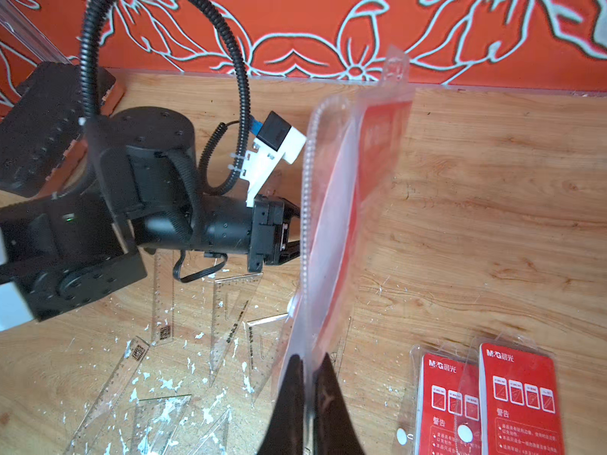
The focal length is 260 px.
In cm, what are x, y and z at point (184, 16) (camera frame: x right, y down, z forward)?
(-21.8, -36.4, 46.9)

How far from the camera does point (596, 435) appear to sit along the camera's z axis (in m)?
0.243

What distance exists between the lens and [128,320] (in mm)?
372

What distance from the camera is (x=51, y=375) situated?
1.191ft

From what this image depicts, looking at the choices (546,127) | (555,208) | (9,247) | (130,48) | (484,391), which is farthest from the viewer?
(130,48)

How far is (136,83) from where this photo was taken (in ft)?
1.876

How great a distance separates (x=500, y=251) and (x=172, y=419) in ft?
1.467

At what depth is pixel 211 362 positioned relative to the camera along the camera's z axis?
0.332 meters

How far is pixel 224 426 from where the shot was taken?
0.303 metres

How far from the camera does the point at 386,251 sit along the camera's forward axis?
343mm

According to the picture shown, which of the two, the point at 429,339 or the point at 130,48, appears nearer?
the point at 429,339

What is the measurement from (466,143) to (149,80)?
64.5 centimetres

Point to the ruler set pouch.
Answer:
[347,205]

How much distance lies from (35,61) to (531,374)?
1.074m

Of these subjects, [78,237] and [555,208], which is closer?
[78,237]

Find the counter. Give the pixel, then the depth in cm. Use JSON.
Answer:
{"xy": [506, 198], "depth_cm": 33.9}

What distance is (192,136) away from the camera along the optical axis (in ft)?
0.657

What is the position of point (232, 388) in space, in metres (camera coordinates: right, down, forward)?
(-0.086, 0.182, 0.317)

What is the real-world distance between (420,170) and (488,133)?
0.118 meters
